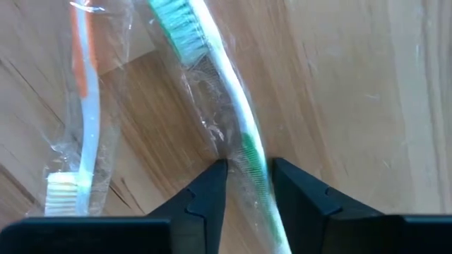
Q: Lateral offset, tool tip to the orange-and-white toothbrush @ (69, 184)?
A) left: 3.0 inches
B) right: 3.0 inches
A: A
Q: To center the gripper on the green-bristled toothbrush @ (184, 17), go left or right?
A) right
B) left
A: B
